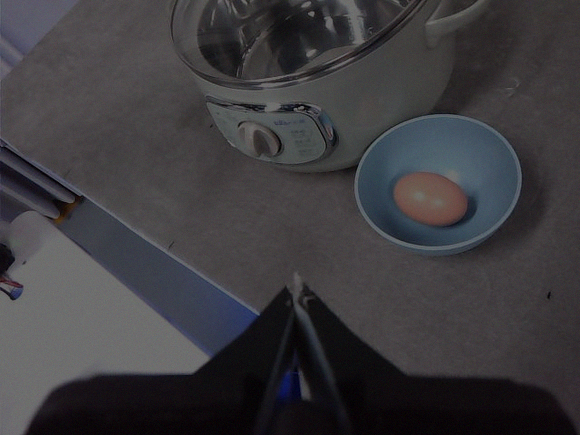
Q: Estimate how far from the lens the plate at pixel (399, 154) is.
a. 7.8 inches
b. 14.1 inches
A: b.
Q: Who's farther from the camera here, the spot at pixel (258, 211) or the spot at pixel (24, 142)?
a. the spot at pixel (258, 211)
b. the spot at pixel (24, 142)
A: b.
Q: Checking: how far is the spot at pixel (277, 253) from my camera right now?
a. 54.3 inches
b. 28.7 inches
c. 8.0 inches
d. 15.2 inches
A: d.
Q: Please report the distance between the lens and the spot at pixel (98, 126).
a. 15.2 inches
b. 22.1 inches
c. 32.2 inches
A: b.
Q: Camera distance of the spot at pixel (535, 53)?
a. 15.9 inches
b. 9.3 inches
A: a.
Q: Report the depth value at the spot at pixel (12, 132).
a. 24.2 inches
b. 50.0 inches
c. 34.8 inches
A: a.
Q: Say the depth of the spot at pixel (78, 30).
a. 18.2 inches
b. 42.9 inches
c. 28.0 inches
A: c.
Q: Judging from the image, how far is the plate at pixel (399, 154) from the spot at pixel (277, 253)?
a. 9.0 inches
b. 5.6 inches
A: b.
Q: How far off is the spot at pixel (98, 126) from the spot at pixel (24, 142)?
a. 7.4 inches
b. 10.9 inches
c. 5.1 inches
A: c.
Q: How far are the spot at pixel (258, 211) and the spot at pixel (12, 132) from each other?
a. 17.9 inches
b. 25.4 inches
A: a.
